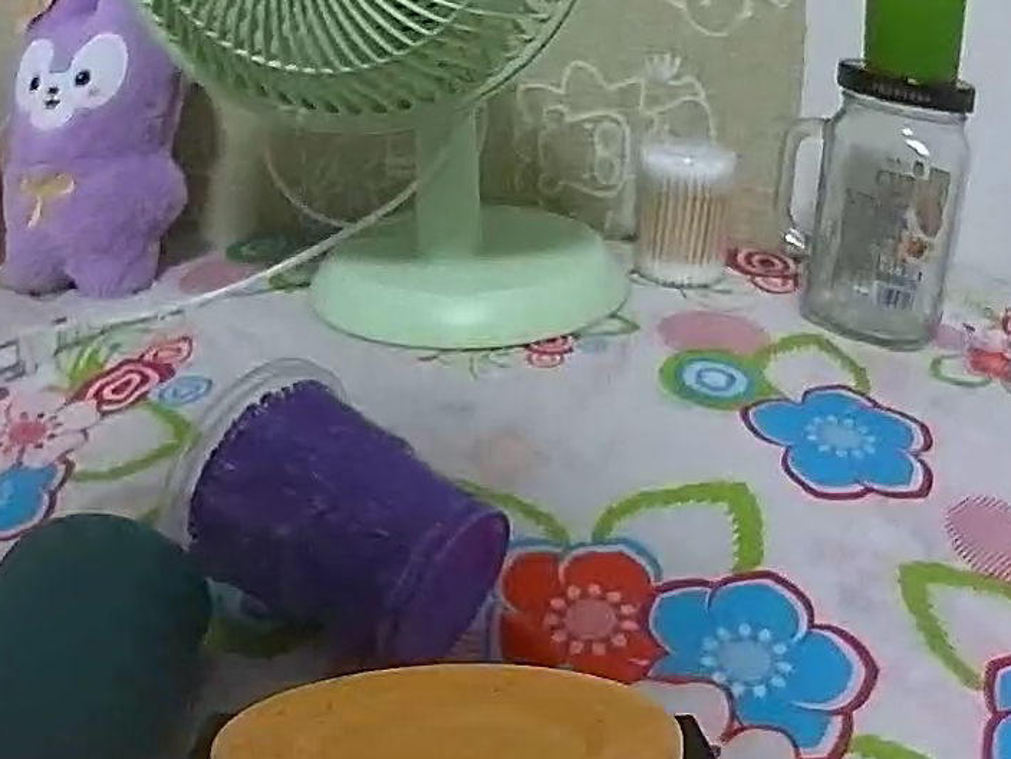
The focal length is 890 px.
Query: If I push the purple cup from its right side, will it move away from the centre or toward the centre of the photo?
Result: away from the centre
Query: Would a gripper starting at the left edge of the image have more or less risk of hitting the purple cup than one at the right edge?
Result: more
